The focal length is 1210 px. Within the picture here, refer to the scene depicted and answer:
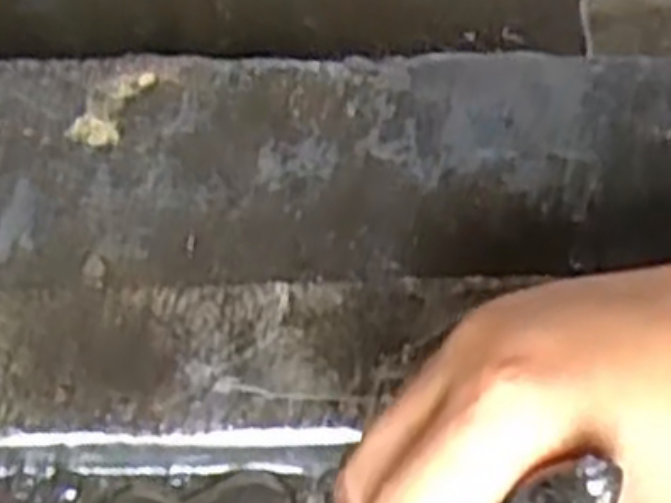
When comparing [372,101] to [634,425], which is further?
[372,101]

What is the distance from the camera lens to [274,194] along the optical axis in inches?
14.97

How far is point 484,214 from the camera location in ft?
1.226

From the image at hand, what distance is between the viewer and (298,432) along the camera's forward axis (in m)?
0.353

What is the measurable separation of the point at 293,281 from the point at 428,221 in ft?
0.149

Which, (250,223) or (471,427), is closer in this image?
(471,427)

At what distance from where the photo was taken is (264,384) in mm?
358

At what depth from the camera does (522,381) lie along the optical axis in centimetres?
24.1

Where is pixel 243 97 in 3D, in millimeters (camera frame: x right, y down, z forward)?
(-29, -48, 393)

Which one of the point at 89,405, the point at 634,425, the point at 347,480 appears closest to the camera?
the point at 634,425

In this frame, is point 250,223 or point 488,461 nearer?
point 488,461

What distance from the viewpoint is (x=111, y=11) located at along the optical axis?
56.4 cm

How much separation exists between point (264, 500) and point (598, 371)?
162mm

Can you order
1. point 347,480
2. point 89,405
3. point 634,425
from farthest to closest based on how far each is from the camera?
point 89,405, point 347,480, point 634,425

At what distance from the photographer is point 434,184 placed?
378 mm

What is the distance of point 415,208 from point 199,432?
95 mm

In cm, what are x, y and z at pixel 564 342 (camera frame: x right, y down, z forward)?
(4.7, 1.9, 24.8)

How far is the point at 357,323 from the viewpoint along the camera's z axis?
0.362 meters

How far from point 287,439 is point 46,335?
8.0 cm

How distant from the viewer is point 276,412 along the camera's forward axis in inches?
13.96

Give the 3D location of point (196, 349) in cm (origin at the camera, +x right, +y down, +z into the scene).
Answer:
(-4.2, 2.9, 36.3)

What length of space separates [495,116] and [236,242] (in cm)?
8.9

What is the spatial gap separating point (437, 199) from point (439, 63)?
0.153 ft
